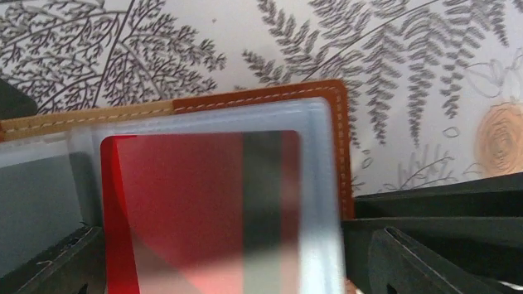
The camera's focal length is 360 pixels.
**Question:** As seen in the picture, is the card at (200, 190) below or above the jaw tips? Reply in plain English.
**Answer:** In the picture, the card at (200, 190) is above the jaw tips.

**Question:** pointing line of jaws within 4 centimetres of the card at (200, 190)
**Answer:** yep

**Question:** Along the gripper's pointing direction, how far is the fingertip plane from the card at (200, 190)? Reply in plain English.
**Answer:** The card at (200, 190) lies ahead of the gripper tips, along the gripper axis, by 0.9 centimetres.

